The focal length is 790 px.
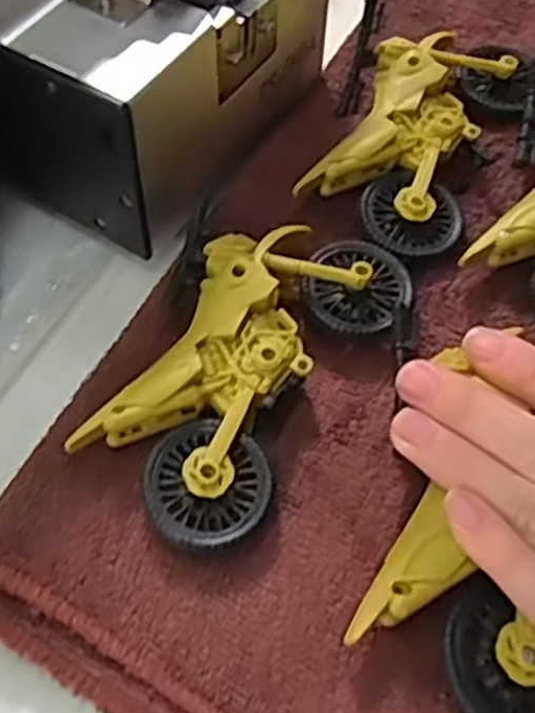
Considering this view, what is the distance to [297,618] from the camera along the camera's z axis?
0.229m

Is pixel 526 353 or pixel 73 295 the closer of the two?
pixel 526 353

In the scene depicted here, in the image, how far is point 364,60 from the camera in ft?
1.055

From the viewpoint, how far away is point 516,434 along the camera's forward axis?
22.6cm

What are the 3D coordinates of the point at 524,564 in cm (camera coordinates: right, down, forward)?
(6.3, 5.1, 21.2)

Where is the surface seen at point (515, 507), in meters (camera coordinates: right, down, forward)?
(0.063, 0.038, 0.218)

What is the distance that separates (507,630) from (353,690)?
4.2 cm

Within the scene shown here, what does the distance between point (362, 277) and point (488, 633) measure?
108 millimetres

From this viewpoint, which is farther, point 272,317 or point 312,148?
point 312,148

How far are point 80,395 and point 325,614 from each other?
99 mm

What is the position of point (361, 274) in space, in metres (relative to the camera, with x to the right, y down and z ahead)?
(0.030, -0.028, 0.263)

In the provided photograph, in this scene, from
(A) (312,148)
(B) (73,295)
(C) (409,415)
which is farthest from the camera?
(A) (312,148)

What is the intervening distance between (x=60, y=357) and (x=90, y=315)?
2.0 cm

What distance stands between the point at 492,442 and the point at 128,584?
0.109 metres

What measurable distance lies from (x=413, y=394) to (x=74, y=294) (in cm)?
12.7

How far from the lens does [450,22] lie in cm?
36.4

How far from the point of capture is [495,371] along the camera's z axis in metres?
0.238

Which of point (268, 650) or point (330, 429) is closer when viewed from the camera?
point (268, 650)

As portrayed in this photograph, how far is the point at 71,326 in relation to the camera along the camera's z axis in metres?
0.280

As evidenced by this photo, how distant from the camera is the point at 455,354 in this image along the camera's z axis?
0.813 feet

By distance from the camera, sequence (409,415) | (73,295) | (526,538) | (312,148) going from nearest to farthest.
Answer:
(526,538)
(409,415)
(73,295)
(312,148)

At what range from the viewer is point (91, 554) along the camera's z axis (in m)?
0.233

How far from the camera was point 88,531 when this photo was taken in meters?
0.236
